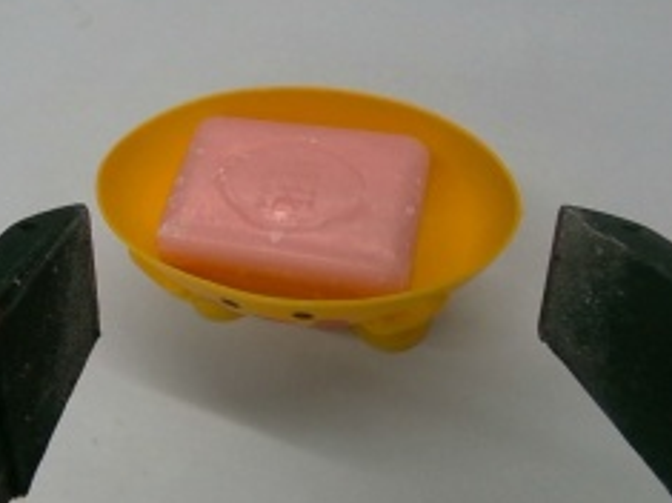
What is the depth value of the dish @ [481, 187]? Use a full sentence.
The distance from the camera to the dish @ [481, 187] is 18.7 cm.

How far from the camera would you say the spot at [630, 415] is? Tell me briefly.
The depth at the spot at [630, 415] is 8.7 cm.

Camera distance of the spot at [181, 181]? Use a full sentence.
The photo places the spot at [181, 181] at a depth of 18.7 cm.

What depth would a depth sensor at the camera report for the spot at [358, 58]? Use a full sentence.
The camera is separated from the spot at [358, 58] by 28.1 cm.

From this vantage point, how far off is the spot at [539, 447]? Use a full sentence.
The range from the camera to the spot at [539, 447] is 19.8 cm.

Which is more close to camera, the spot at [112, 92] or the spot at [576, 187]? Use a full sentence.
Comparing the spot at [112, 92] with the spot at [576, 187], the nearer to the camera is the spot at [576, 187].

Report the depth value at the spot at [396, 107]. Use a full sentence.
From the viewpoint of this photo, the spot at [396, 107] is 19.6 cm away.

